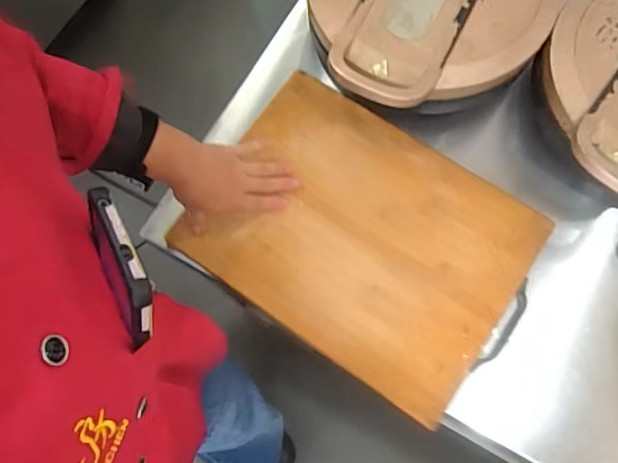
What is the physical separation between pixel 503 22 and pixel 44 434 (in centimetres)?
64.4

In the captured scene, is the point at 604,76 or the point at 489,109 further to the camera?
the point at 489,109

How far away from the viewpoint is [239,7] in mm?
2007

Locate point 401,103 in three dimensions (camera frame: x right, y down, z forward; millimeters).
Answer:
(105, -145, 583)

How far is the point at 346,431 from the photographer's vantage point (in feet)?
4.61

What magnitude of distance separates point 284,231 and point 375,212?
119 mm

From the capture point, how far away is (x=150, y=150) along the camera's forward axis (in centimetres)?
51.9

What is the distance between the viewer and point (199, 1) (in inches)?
81.55

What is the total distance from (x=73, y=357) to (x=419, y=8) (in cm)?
57.1

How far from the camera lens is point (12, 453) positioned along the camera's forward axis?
0.21 meters

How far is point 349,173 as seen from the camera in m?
0.68

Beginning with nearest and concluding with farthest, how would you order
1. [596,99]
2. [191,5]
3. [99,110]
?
[99,110]
[596,99]
[191,5]

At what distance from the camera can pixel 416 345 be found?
61.9 centimetres

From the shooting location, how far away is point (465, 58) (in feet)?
2.02

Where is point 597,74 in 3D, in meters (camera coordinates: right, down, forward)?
(0.345, -0.188, 0.615)

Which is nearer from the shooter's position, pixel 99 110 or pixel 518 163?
pixel 99 110

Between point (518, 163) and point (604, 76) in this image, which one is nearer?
point (604, 76)

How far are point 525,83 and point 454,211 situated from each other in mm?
220

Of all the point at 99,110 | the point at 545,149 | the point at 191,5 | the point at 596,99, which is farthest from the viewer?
the point at 191,5

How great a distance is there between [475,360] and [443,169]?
0.25 m

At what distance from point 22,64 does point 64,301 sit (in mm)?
250

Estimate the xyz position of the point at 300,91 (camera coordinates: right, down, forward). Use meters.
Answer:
(-0.011, -0.190, 0.701)

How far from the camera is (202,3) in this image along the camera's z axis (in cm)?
207.5
